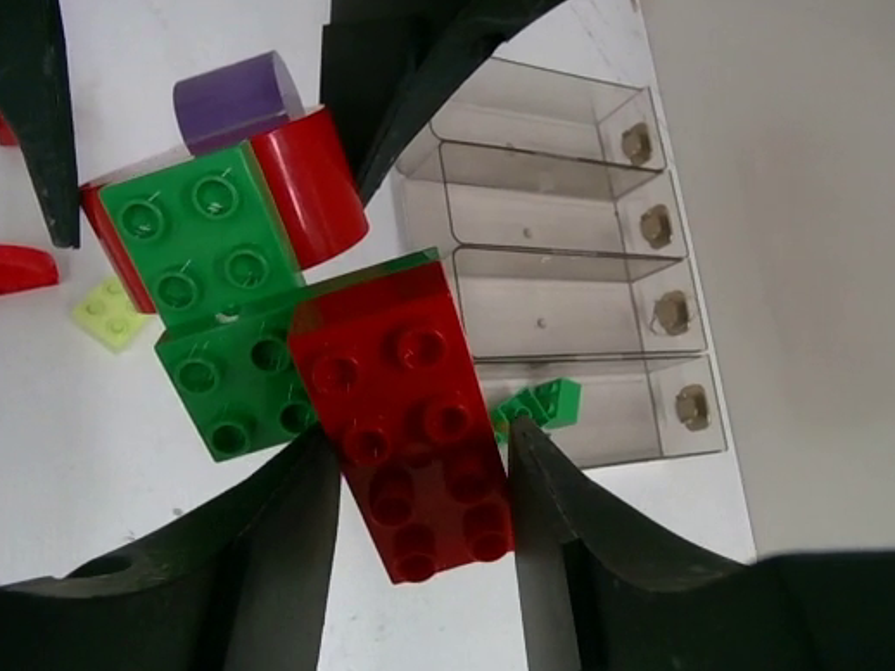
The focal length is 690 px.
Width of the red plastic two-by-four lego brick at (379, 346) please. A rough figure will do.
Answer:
3 cm
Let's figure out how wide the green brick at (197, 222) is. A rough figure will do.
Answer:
3 cm
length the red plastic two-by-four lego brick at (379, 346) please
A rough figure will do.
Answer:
6 cm
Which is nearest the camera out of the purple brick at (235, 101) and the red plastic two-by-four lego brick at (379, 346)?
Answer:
the red plastic two-by-four lego brick
